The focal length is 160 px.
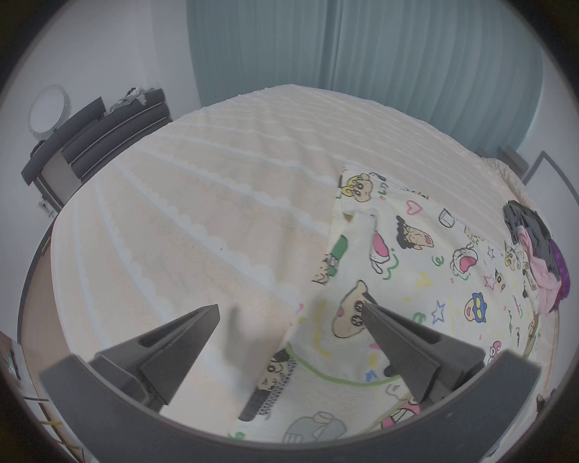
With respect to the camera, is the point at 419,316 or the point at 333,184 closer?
the point at 419,316

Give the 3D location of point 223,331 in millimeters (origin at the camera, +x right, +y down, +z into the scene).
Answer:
(-50, 77, 102)

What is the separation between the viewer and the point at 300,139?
0.276 meters

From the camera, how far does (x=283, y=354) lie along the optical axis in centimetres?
9.4

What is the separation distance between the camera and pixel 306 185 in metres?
0.197

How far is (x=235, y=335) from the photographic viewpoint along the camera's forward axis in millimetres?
101

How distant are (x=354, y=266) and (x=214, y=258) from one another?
0.129m

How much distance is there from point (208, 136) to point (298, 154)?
217mm

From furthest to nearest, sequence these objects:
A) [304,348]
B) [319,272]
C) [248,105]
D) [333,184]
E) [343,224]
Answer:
[248,105], [333,184], [343,224], [319,272], [304,348]

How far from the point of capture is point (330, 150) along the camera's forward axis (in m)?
0.256

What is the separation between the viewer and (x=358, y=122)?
38.2cm

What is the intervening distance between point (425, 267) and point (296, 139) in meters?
0.290

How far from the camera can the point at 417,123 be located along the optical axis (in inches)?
21.59

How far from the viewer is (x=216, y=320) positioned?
8.7cm

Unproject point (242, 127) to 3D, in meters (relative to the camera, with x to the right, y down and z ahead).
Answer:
(-0.107, -0.241, 0.313)

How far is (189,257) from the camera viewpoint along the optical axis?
0.442 feet

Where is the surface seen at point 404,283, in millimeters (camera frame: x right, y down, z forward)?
(112, 51, 126)

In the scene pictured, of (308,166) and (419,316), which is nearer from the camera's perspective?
(419,316)

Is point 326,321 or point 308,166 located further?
point 308,166

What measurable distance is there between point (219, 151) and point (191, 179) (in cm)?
8.3

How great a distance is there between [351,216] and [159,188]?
0.273 metres

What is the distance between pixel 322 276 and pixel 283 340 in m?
0.061

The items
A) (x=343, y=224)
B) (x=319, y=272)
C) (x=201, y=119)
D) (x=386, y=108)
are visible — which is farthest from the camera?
(x=386, y=108)
